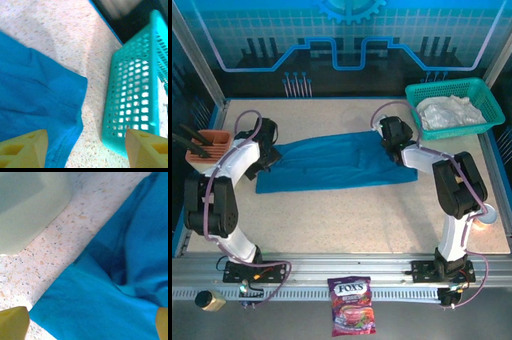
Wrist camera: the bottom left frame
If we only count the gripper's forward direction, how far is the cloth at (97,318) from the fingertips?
approx. 53 mm
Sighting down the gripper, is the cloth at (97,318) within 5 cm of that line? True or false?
false
